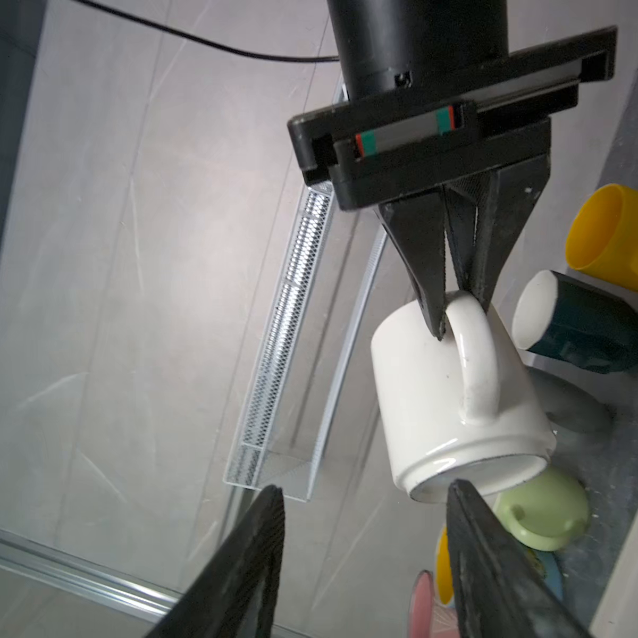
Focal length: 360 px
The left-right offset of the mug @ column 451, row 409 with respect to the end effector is 1.6 inches right.
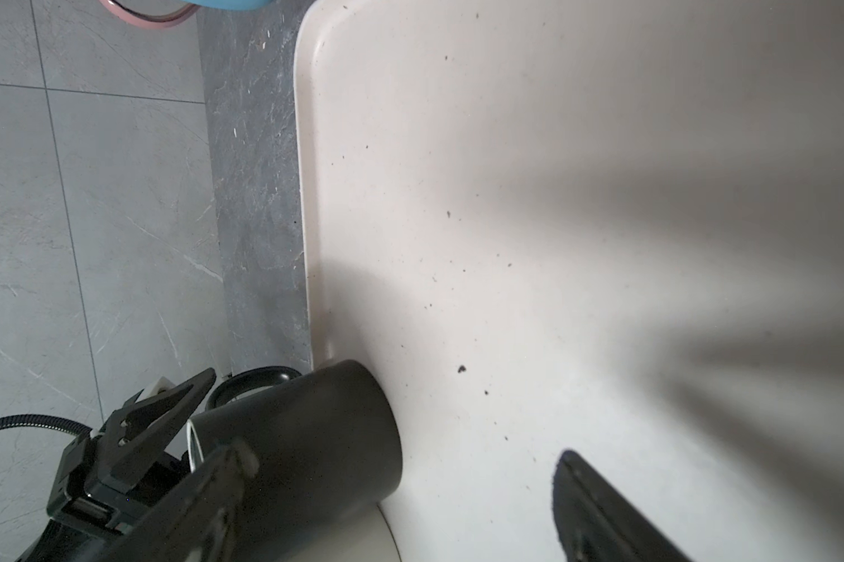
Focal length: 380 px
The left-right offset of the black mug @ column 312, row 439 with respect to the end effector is 1.6 inches left.
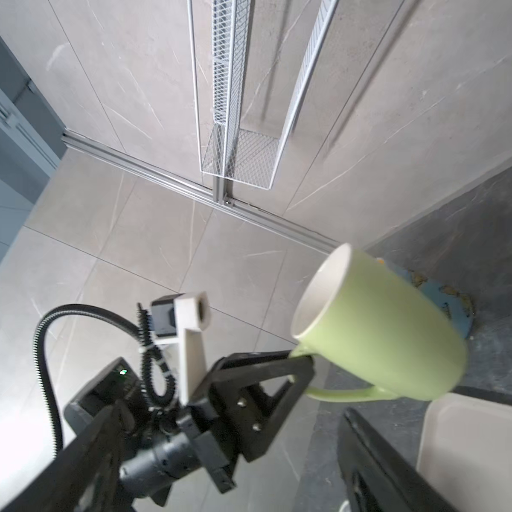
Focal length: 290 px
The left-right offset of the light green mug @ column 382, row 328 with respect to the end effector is 4.2 inches right.
